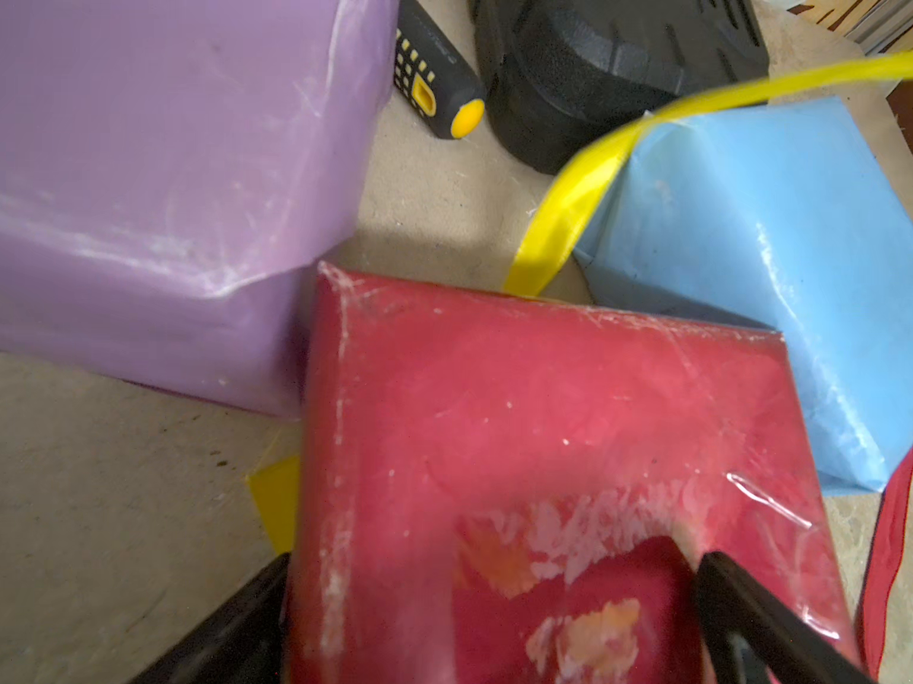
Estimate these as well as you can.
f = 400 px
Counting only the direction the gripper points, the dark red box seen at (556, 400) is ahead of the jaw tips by 9 millimeters.
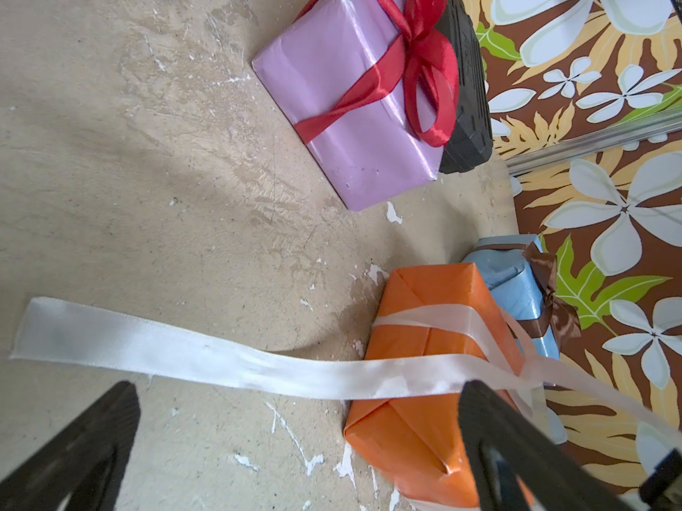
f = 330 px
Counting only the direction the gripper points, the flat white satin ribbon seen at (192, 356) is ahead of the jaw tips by 53 millimeters.
